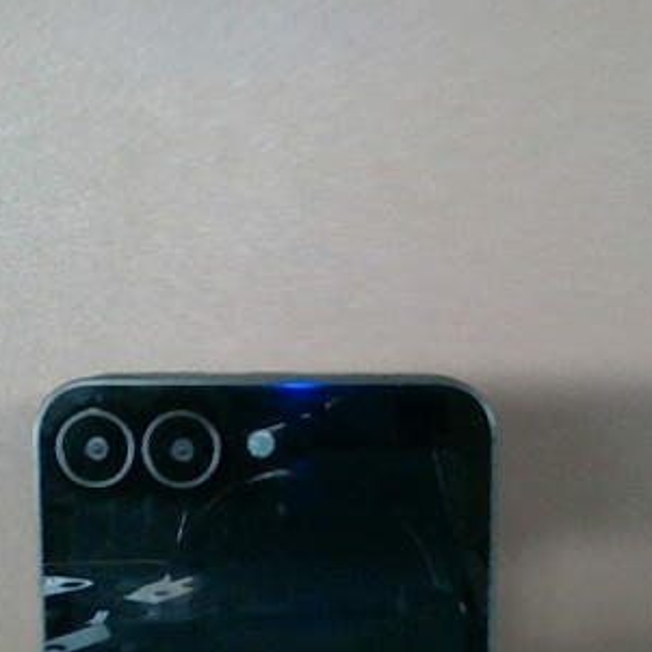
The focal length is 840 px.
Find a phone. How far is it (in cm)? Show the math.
Location: (267, 542)
Opposite edges: (44, 628), (488, 628)
Apparent size = 488 - 44 = 444 px
Physical size ≈ 7.2 cm
Depth = focal length × physical size / apparent size = 840 × 7.2 / 444 = 13.6 cm
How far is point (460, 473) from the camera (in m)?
0.14
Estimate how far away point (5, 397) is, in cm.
16.7
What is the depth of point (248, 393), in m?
0.13
